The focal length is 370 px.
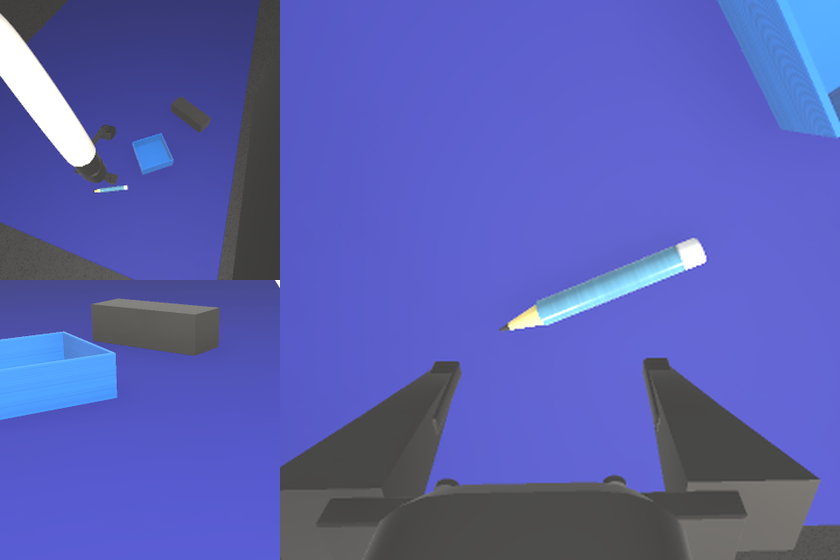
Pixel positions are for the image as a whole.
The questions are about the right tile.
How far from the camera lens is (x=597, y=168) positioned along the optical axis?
0.569 feet

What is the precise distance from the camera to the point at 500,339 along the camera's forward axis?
0.221m

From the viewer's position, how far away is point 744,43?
5.56 inches

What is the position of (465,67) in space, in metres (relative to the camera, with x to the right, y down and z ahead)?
(-0.040, -0.093, 0.155)

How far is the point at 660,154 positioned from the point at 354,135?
0.468ft

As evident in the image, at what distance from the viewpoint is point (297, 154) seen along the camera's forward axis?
0.578 ft

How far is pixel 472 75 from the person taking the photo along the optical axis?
157mm

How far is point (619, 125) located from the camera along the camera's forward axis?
0.538ft

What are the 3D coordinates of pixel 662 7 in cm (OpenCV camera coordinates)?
(4.4, -11.5, 14.1)

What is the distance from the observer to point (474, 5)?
144 millimetres

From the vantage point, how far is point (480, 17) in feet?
0.480
